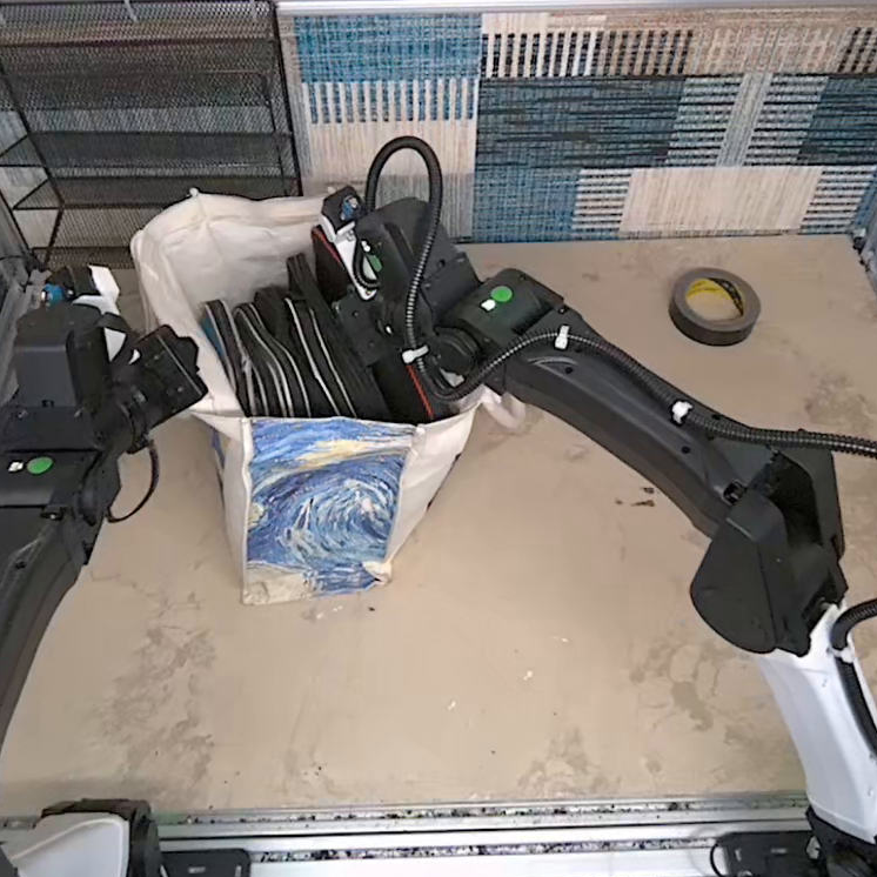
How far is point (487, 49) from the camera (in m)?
1.044
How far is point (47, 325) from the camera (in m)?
0.606
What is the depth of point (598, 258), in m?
1.215
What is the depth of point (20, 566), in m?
0.515
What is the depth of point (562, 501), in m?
0.986
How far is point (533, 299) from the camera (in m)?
0.650
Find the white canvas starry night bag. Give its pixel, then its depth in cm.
(314, 509), 81.6 cm
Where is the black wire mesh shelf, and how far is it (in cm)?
(94, 118), 110.2 cm
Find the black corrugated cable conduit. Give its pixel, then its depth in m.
(375, 185), 0.744 m
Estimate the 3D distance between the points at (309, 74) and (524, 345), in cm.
59.2
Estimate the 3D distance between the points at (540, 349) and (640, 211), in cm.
69.2
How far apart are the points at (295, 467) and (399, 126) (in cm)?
52.7
